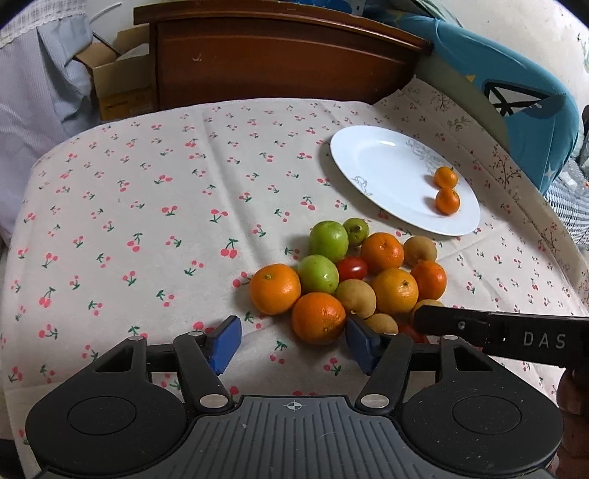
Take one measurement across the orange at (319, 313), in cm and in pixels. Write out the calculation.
Physical span ≈ 3.2 cm
Edge pixels: (309, 344), (326, 293)
Apparent span = √((326 − 309)² + (344 − 293)²) = 54 px
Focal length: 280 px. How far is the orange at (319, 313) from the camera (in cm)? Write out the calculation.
Distance = focal length × physical span ÷ apparent span = 280 × 3.2 ÷ 54 = 16.6 cm
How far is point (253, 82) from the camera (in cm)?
37.2
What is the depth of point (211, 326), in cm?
16.3
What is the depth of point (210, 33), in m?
0.283
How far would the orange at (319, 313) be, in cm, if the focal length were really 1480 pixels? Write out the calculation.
Distance = focal length × physical span ÷ apparent span = 1480 × 3.2 ÷ 54 = 87.7 cm
